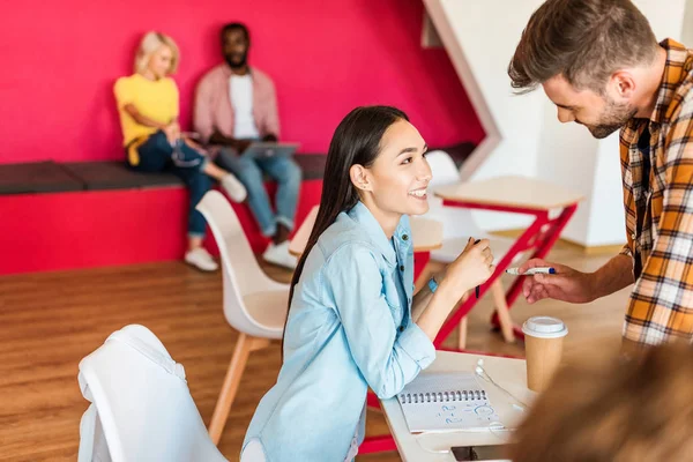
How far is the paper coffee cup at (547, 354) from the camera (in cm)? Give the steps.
Edges: (533, 316), (540, 391)
Physical span: about 15.0 cm
Span in pixels = sqrt((540 - 533)^2 + (391 - 316)^2) = 75 px
Focal length: about 800 px
Depth = focal length * physical span / span in pixels = 800 * 15.0 / 75 = 160.0 cm
